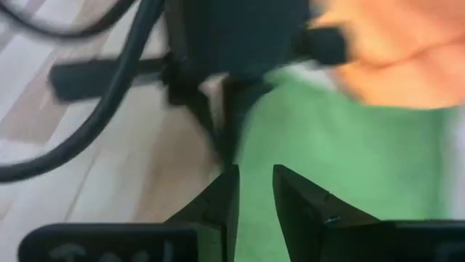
Operator: What's the z-distance of the green towel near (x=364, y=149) from the camera?
Robot: Roughly 226 mm.
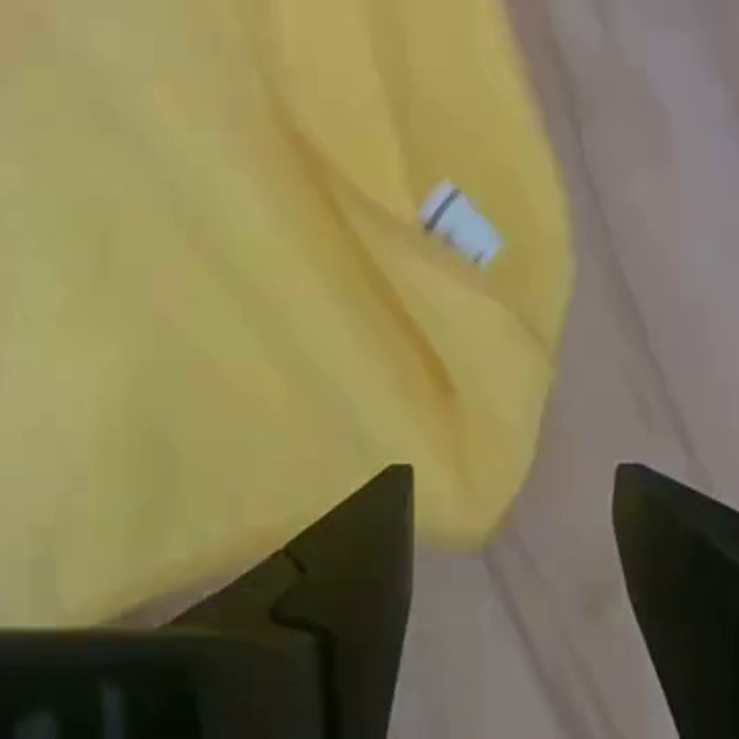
Operator: What's the z-distance of the yellow towel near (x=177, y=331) from the camera?
Robot: Roughly 181 mm.
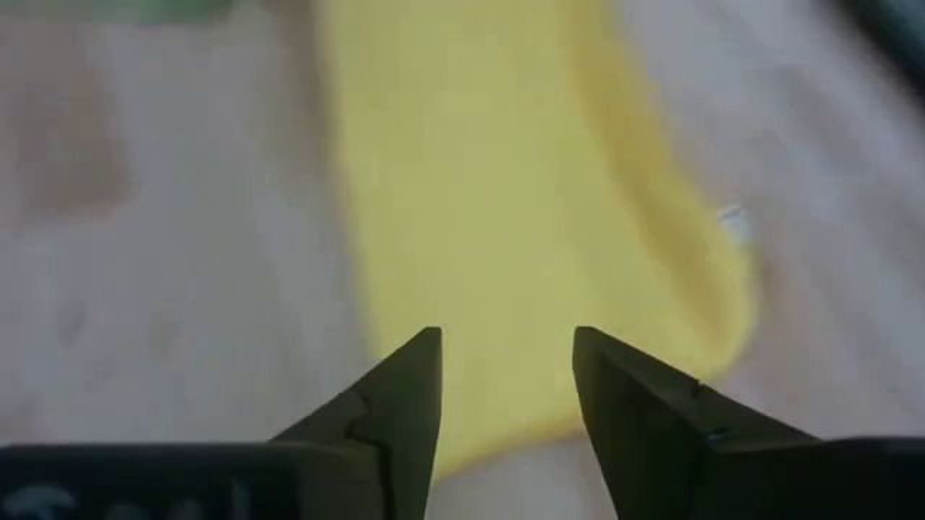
Operator: What's the z-distance of the yellow towel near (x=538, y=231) from the camera?
Robot: Roughly 235 mm.
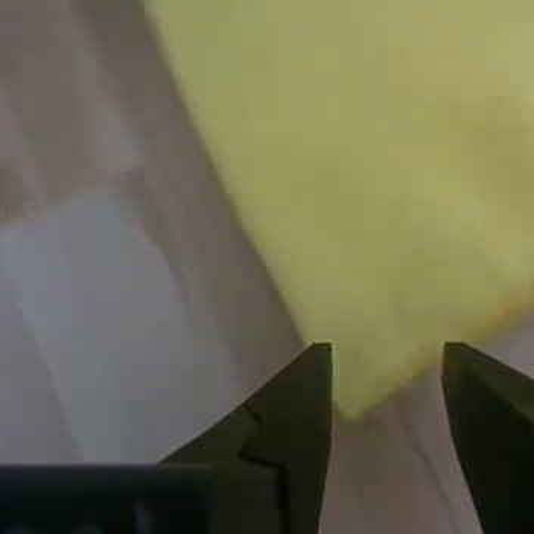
Operator: What's the z-distance of the yellow towel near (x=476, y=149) from the camera?
Robot: Roughly 136 mm.
